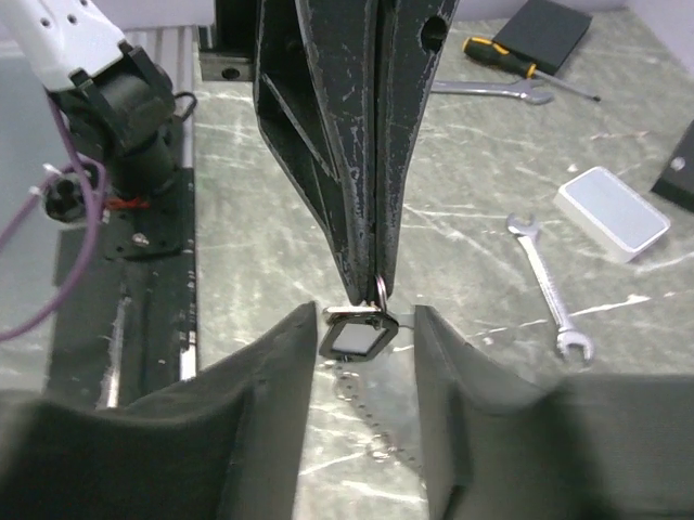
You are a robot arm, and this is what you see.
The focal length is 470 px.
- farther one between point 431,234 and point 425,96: point 431,234
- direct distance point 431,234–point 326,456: 9.4 in
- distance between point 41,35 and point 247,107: 10.2 in
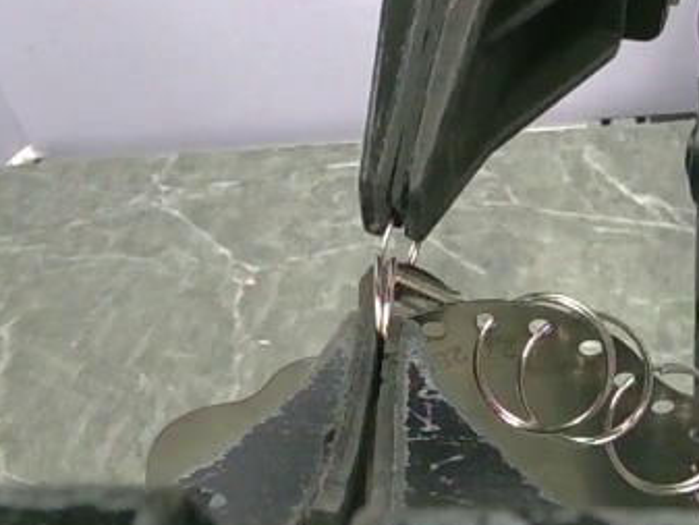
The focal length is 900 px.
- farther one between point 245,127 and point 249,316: point 245,127
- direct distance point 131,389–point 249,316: 3.6 in
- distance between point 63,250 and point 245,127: 8.8 in
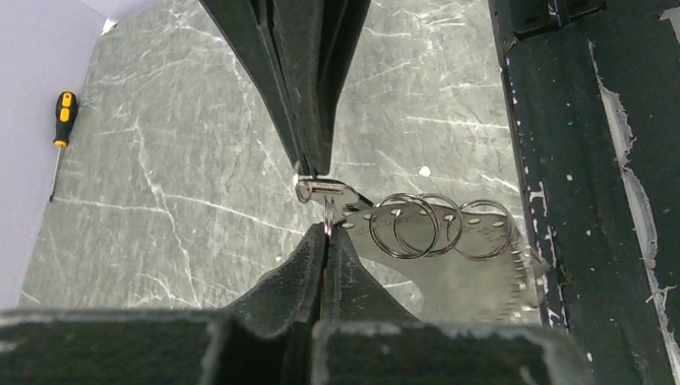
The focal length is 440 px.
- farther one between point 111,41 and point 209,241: point 111,41
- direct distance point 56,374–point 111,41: 35.5 in
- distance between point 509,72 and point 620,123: 3.7 in
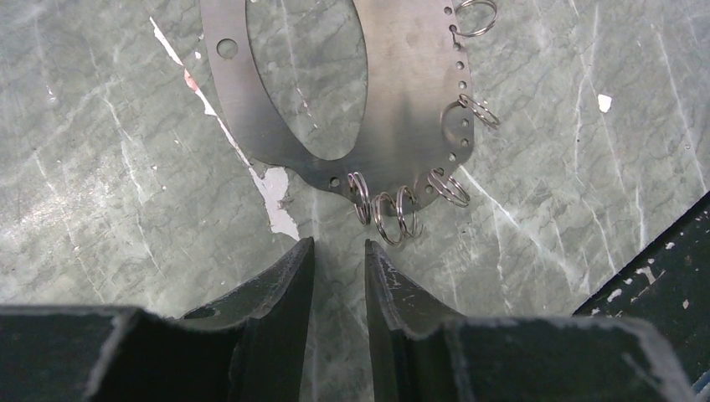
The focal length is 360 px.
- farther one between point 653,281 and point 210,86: point 653,281
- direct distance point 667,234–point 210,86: 9.4 in
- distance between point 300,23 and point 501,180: 4.7 in
